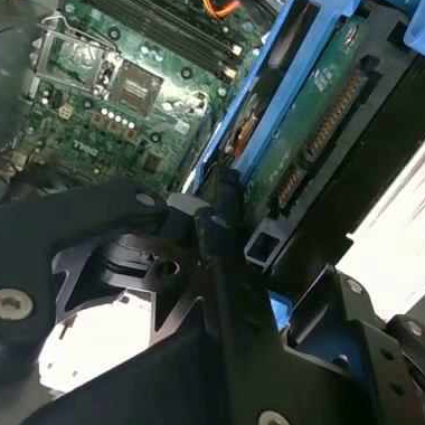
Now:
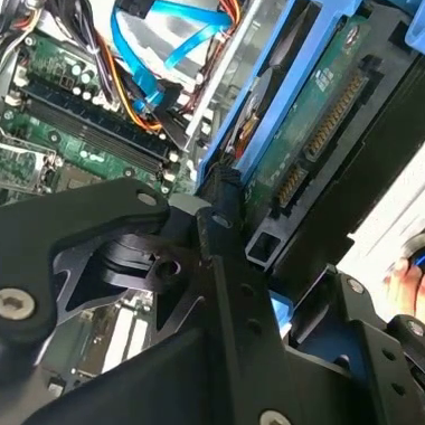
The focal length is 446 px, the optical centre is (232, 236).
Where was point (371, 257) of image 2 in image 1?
[420, 174]
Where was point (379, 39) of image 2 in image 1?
moved
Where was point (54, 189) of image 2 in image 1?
[110, 92]
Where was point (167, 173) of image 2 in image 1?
[228, 69]
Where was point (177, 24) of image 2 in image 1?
out of view
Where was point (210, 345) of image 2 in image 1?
on the gripper
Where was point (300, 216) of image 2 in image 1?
moved
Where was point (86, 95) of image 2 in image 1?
out of view
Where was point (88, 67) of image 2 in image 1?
out of view
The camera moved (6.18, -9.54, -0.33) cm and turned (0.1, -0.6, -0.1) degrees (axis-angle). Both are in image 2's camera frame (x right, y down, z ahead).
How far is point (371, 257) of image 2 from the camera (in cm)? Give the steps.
In image 1: (420, 174)
Lens distortion: small
Without the rotation = (420, 174) rotated by (-0.1, 0.6, 0.1) degrees = (426, 175)
Shift in y = 175 - 257 = -82 px
Pixels from centre = 175 - 236 = -61 px
Depth = (focal length * move down - pixels from centre * move ahead) / shift = (446 * (-9.54) - (-61) * (-0.33)) / (-82) = (-4254.84 - 20.13) / (-82) = -4274.97 / (-82) = 52.1 cm
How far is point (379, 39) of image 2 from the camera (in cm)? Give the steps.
In image 1: it moved, so can't triangulate
Estimated depth ~ 10.2 cm
